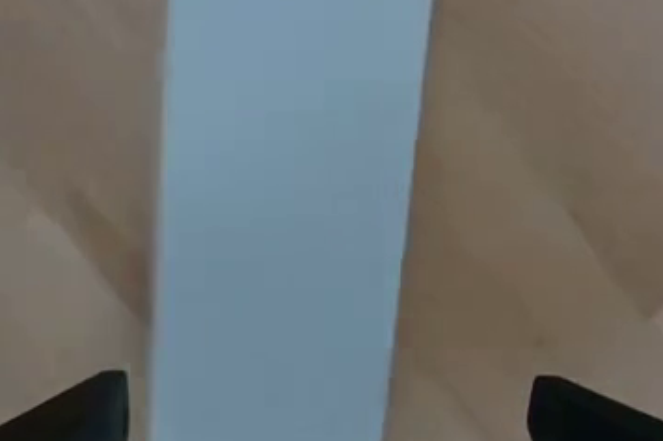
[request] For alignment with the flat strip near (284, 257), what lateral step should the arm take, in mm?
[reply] left by 7 mm
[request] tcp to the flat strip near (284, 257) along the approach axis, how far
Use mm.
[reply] 24 mm
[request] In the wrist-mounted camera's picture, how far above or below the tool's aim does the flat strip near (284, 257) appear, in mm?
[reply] up by 20 mm
